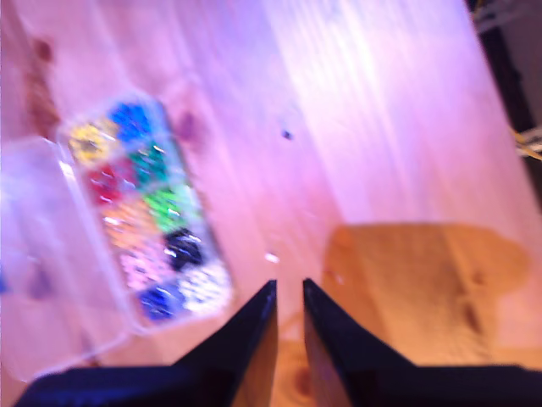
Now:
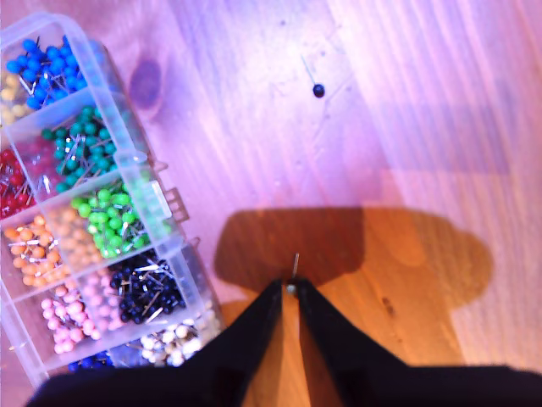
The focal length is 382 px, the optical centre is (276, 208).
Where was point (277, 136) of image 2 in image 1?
[263, 162]
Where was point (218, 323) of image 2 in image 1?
[225, 275]
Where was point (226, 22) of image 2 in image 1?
[234, 93]
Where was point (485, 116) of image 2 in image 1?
[388, 156]
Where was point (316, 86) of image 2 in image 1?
[286, 133]
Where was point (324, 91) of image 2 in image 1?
[291, 136]
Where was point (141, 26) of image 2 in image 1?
[184, 93]
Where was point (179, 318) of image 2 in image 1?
[201, 269]
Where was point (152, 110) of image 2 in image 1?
[190, 143]
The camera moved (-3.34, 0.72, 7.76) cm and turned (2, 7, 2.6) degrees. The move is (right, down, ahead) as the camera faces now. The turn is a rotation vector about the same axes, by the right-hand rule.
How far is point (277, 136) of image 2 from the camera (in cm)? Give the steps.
Same point in image 1: (263, 162)
Lens distortion: small
With the camera's turn undone = (263, 162) rotated by (-2, -7, -2.6) degrees = (214, 177)
Disparity in x = 214 - 277 = -63 px
Pixels from centre = 214 - 276 = -62 px
Depth = (focal length * move right - pixels from centre * move ahead) / disparity = (382 * (-3.34) - (-62) * 7.76) / (-63) = (-1275.88 - (-481.12)) / (-63) = -794.76 / (-63) = 12.6 cm
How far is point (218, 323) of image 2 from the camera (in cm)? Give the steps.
Same point in image 1: (225, 275)
Lens distortion: small
With the camera's turn undone = (225, 275) rotated by (-2, -7, -2.6) degrees = (179, 294)
Disparity in x = 179 - 218 = -39 px
Pixels from centre = 179 - 276 = -97 px
Depth = (focal length * move right - pixels from centre * move ahead) / disparity = (382 * (-3.34) - (-97) * 7.76) / (-39) = (-1275.88 - (-752.72)) / (-39) = -523.16 / (-39) = 13.4 cm
